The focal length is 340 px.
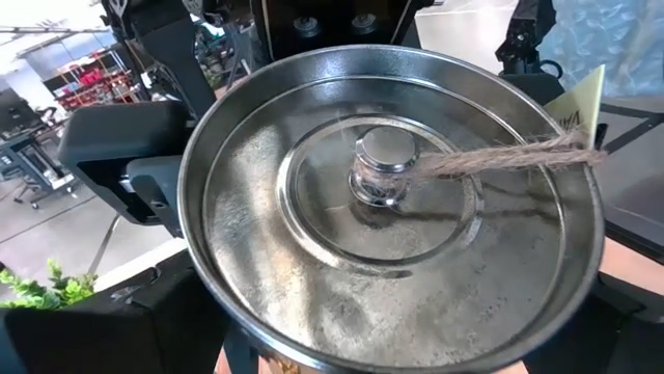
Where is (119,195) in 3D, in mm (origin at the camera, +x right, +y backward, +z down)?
(-83, -129, 2)

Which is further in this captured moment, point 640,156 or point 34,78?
point 34,78

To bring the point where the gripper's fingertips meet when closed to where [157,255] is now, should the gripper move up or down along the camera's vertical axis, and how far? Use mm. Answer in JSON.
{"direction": "down", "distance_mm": 122}

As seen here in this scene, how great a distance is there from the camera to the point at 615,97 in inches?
83.97

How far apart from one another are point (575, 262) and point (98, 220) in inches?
169.35

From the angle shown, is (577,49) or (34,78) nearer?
(577,49)

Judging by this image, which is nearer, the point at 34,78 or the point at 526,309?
the point at 526,309

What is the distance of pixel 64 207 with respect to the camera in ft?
13.539

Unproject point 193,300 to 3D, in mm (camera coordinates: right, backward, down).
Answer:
(-30, -72, 24)

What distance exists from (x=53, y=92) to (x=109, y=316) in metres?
5.449

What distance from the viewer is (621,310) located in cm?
5.8

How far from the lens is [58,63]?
4.033 meters

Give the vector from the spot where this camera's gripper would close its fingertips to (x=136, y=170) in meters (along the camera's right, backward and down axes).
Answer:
(-0.079, -0.007, -0.026)

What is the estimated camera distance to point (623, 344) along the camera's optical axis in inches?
2.29

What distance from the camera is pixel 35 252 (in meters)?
3.384

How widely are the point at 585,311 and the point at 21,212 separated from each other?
5.911m

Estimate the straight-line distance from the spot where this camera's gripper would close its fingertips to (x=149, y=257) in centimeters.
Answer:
76.3

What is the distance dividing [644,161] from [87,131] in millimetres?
2168

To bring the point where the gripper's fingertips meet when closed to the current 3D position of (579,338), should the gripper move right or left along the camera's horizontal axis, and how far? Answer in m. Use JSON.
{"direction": "right", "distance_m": 0.039}

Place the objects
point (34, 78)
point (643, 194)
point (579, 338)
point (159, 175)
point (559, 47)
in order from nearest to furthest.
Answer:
point (579, 338) < point (159, 175) < point (643, 194) < point (559, 47) < point (34, 78)

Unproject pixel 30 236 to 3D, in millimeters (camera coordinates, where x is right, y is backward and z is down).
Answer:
(-3506, -3840, 530)

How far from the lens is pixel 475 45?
10.270 feet

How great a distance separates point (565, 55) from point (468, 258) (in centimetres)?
286.7

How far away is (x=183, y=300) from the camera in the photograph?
0.068 meters

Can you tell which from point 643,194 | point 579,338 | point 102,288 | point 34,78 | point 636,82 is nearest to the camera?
point 579,338

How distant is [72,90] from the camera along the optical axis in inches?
163.12

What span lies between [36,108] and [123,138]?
18.092ft
